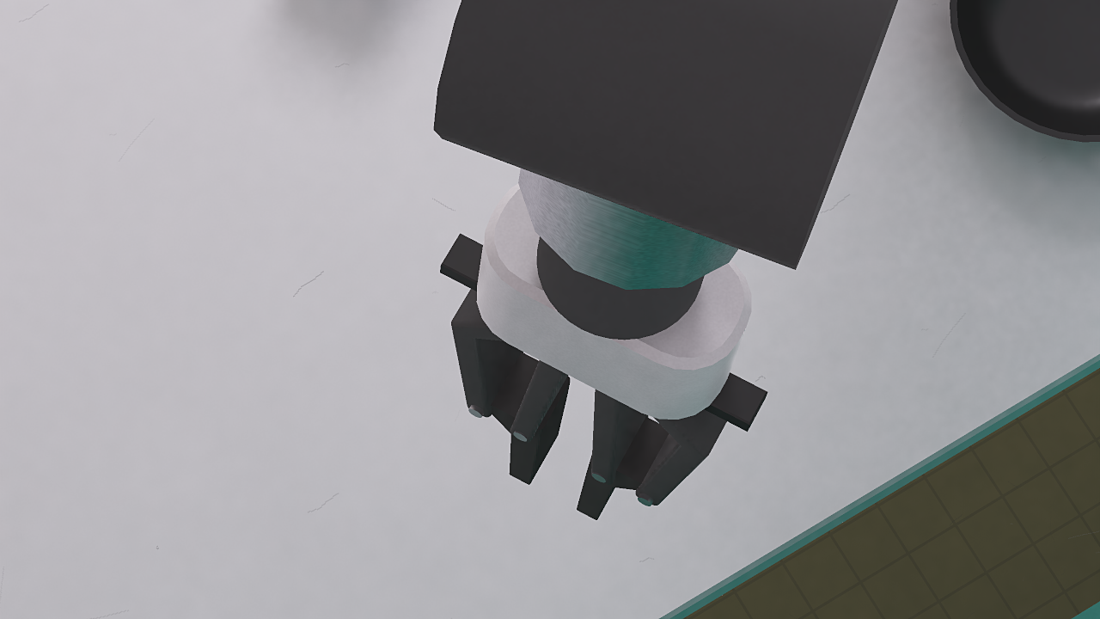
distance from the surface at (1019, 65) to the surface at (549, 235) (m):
0.58
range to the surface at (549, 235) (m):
0.69
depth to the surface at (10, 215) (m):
1.22
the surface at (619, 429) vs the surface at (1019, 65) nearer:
surface at (619, 429)
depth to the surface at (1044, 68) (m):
1.23
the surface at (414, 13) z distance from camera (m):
1.24
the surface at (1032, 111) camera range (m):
1.21
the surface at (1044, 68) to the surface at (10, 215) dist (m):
0.44
